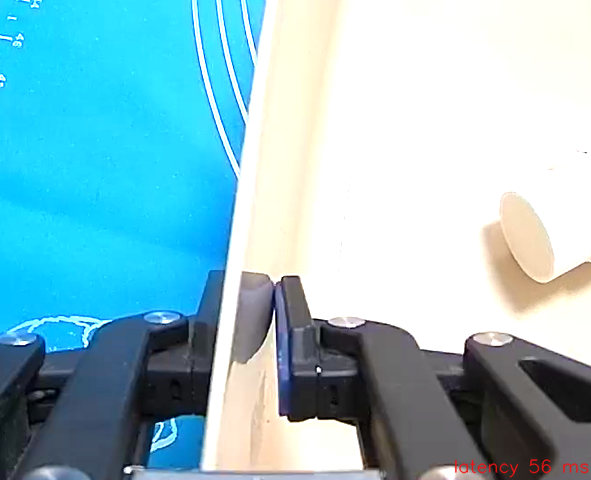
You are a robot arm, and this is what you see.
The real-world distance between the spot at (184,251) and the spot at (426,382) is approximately 14.2 cm.
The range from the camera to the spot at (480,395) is 9.2 cm.
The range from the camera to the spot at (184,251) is 21.8 cm.
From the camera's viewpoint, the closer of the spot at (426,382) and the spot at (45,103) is the spot at (426,382).
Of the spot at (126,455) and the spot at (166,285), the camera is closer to the spot at (126,455).
